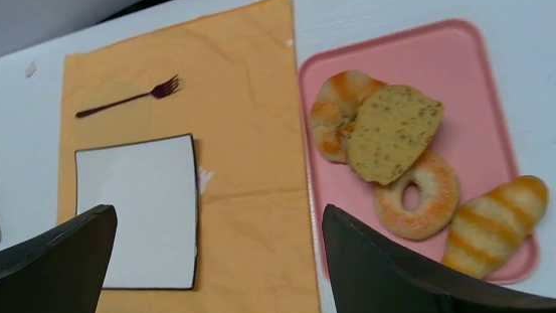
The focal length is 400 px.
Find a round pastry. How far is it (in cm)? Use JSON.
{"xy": [431, 173], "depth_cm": 42.2}
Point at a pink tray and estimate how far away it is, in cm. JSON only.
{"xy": [438, 57], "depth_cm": 47.7}
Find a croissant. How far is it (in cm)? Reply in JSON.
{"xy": [490, 225], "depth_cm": 38.5}
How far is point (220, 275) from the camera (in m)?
0.524
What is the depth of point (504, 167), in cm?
42.7
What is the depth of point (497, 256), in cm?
38.4
